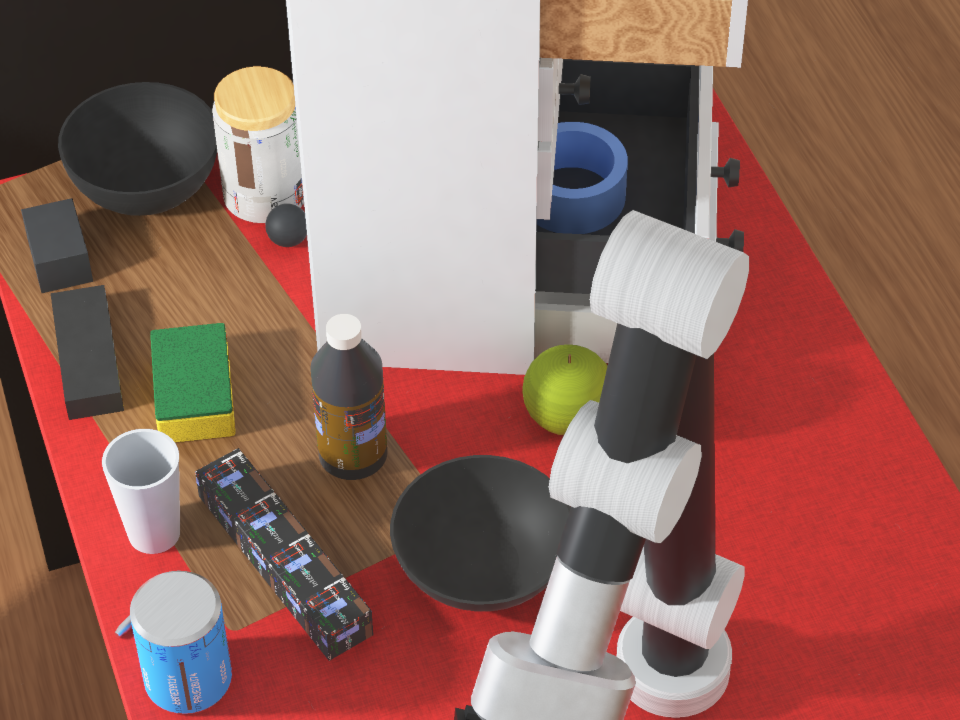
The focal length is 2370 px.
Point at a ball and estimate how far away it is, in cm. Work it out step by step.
Pixel: (286, 225)
Endpoints: (286, 204), (286, 246)
Apparent size = 246 - 204 = 42 px
Actual size ≈ 4.1 cm
Distance = focal length * actual size / apparent size = 2370 * 4.1 / 42 = 231.4 cm
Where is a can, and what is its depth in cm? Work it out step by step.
Pixel: (181, 641)
Endpoints: (137, 651), (225, 633)
Apparent size = sqrt((225 - 137)^2 + (651 - 633)^2) = 90 px
Actual size ≈ 7.3 cm
Distance = focal length * actual size / apparent size = 2370 * 7.3 / 90 = 192.2 cm
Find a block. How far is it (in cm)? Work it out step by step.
Pixel: (57, 245)
Endpoints: (47, 204), (67, 286)
Apparent size = sqrt((67 - 47)^2 + (286 - 204)^2) = 84 px
Actual size ≈ 8.6 cm
Distance = focal length * actual size / apparent size = 2370 * 8.6 / 84 = 242.6 cm
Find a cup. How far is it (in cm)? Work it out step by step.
Pixel: (145, 487)
Endpoints: (112, 492), (179, 490)
Apparent size = sqrt((179 - 112)^2 + (492 - 490)^2) = 67 px
Actual size ≈ 5.8 cm
Distance = focal length * actual size / apparent size = 2370 * 5.8 / 67 = 205.2 cm
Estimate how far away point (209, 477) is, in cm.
209.9
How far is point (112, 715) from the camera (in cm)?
302.3
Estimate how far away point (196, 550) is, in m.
2.095
